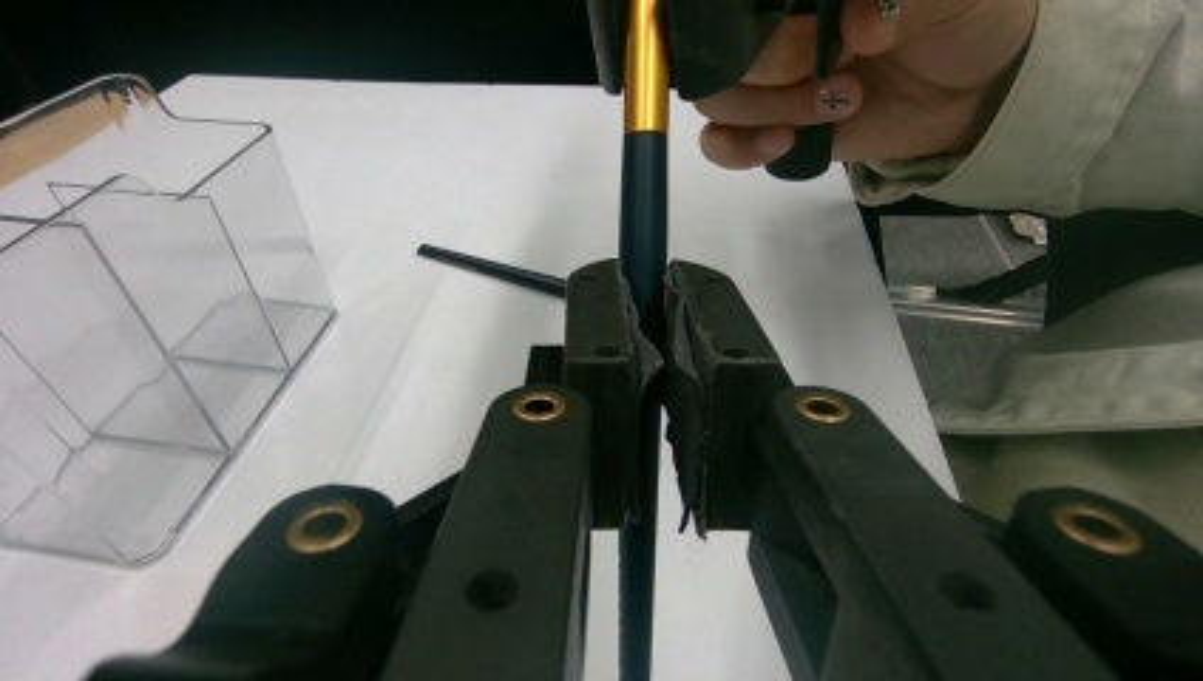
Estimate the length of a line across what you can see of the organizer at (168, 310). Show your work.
Real size ≈ 15.4 cm
Edges: (167, 112), (167, 546)
Apparent size = 546 - 112 = 434 px
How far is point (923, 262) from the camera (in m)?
1.737
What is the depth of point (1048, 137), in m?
0.222
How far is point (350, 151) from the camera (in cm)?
39.6
